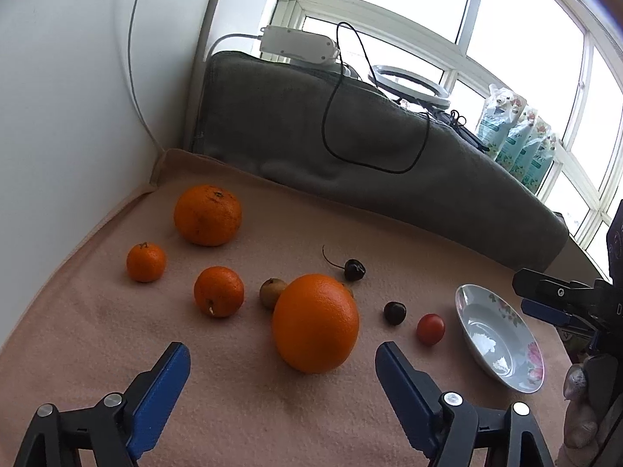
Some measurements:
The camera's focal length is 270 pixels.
(1) Suppose the red tomato located at (431,325) moved straight down the image without any sideways drift. Would it end up in the right half of the frame?
Solution: Yes
(2) Suppose a life-size photo of the big orange located at (315,323) is scaled to the real-world size of the red tomato located at (431,325). Does it get enlarged?
Solution: No
(3) Numbering them 1 and 2 from the right in this photo, which gets number 1, the big orange located at (315,323) or the red tomato located at (431,325)?
Solution: The red tomato
(4) If held right in front of the wrist camera, which would block more of the view, the big orange located at (315,323) or the red tomato located at (431,325)?
Solution: The big orange
